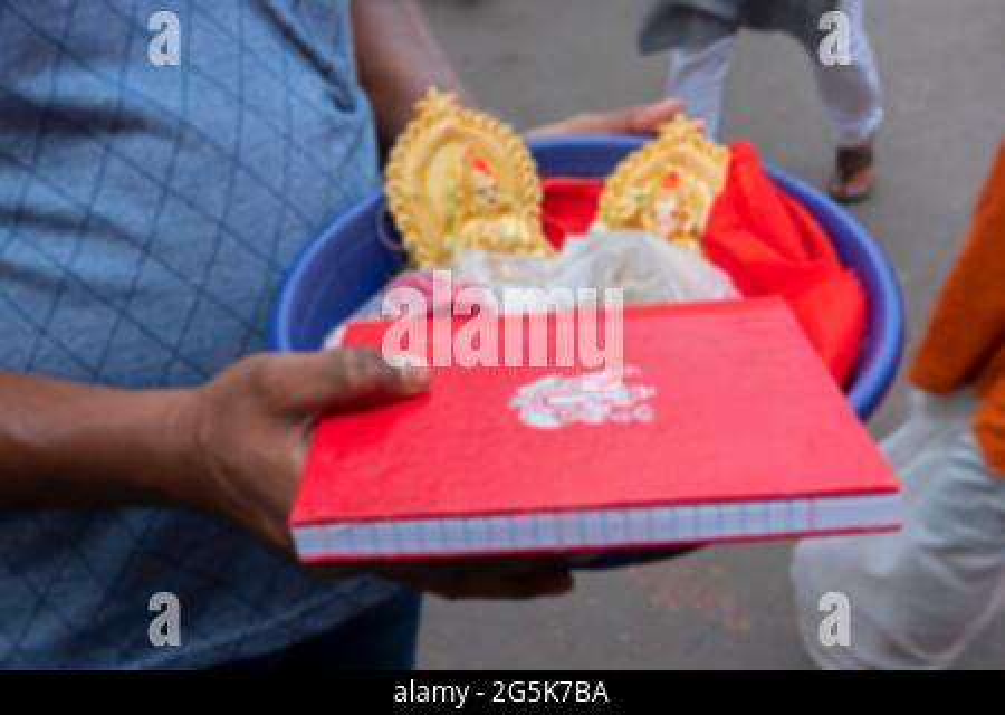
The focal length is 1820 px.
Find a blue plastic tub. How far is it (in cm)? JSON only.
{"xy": [378, 262], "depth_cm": 114.7}
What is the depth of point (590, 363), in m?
0.900
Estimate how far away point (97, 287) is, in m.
0.929
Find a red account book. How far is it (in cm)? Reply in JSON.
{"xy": [604, 452], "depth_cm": 82.5}
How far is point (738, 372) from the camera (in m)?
0.878
